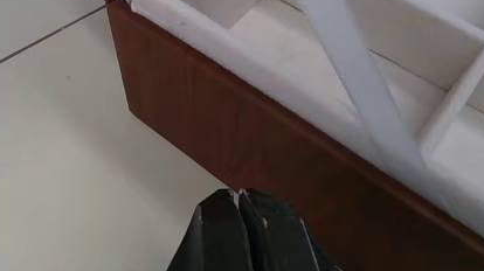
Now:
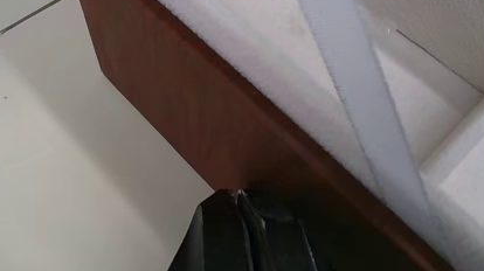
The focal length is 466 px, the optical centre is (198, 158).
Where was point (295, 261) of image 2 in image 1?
on the gripper
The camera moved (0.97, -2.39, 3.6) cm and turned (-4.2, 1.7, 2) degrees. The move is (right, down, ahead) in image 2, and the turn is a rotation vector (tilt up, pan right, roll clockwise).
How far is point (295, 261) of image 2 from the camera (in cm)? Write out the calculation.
Match in image 1: it moves with the camera, so can't triangulate
Estimated depth ~ 6.8 cm
